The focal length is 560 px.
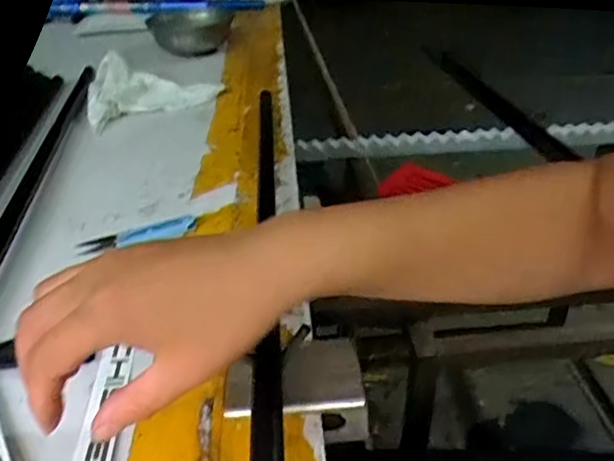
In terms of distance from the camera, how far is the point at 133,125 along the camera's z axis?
0.703 meters

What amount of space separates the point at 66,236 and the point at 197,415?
24.7cm

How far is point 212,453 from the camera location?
1.015ft

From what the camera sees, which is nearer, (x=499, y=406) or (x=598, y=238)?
(x=598, y=238)

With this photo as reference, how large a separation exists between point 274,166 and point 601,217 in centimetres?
32.8

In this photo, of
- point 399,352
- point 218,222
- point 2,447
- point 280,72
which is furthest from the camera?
point 280,72

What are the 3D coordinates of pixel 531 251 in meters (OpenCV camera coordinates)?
(0.131, 0.012, 0.325)

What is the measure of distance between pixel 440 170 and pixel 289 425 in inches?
33.22

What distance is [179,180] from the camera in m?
0.569

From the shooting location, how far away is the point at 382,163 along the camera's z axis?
1.034 m

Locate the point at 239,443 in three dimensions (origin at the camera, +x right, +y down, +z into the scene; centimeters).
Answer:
(-3.8, 12.0, 31.4)

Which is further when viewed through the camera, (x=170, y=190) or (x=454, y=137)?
(x=454, y=137)

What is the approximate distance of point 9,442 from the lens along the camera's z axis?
31.1 cm

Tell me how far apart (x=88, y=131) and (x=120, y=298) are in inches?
19.42

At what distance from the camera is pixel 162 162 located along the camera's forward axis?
24.09 inches

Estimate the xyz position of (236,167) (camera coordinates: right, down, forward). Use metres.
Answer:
(-0.075, -0.067, 0.593)

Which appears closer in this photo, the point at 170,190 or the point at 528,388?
the point at 170,190

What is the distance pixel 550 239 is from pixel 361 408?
5.78 inches

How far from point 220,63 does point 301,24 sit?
61.8cm

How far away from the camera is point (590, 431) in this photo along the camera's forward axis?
1.133m

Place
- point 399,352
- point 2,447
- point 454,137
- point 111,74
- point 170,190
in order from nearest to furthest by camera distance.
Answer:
1. point 2,447
2. point 170,190
3. point 399,352
4. point 111,74
5. point 454,137

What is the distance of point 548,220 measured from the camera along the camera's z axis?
313 mm

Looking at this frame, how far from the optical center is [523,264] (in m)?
0.329
